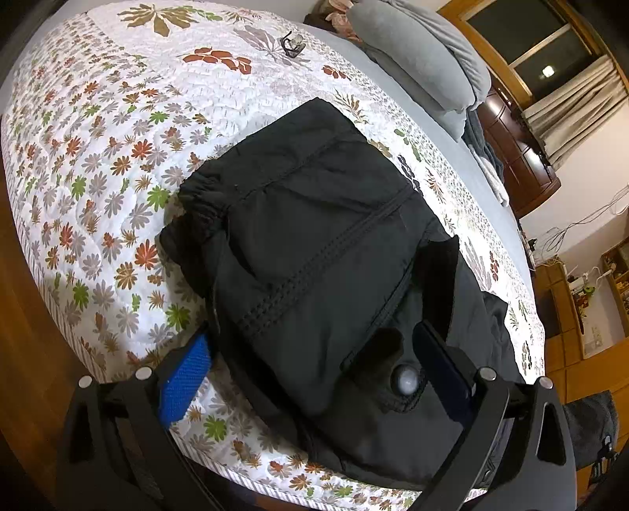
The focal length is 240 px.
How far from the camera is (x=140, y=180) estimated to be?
10.2 cm

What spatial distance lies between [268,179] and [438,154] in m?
0.665

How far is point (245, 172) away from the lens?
9.9 cm

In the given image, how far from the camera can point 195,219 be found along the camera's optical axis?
0.286 feet

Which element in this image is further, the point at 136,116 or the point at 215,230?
the point at 136,116

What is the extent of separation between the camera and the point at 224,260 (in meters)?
0.081

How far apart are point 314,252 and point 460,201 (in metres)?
0.592

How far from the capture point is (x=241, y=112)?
0.527ft

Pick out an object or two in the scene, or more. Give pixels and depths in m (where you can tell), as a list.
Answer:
- round button [407, 379]: 0.108 m
- grey pillow [417, 59]
- floral quilt [98, 130]

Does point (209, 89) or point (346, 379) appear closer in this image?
point (346, 379)

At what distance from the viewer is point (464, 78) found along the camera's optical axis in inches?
26.88

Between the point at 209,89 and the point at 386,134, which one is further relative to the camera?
the point at 386,134

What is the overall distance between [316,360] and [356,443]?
0.053 m

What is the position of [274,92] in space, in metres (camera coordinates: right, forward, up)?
(-0.043, 0.206, 0.172)

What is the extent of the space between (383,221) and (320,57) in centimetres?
50.6

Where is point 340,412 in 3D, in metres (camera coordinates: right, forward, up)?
(0.010, 0.090, -0.068)

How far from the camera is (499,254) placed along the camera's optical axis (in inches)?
23.06

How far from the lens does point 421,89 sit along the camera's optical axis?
80.6 centimetres
